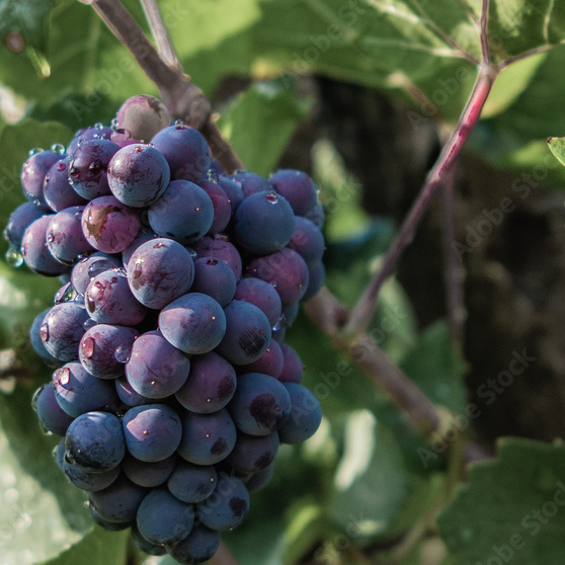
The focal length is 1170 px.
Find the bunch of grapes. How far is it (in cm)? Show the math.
Location: (166, 322)
Opposite edges: (142, 95), (194, 561)
Size in the image = √((194 - 142)² + (561 - 95)²) = 469 px
Actual size ≈ 11.7 cm
Depth = focal length × actual size / size in the image = 1170 × 11.7 / 469 = 29.2 cm
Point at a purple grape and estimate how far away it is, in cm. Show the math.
Location: (160, 272)
Opposite edges: (141, 302), (178, 243)
Size in the image = √((178 - 141)² + (302 - 243)²) = 70 px
Actual size ≈ 1.7 cm
Depth = focal length × actual size / size in the image = 1170 × 1.7 / 70 = 28.4 cm
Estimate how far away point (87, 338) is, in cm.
28.5
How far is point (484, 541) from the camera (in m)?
0.38
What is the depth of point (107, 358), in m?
0.28
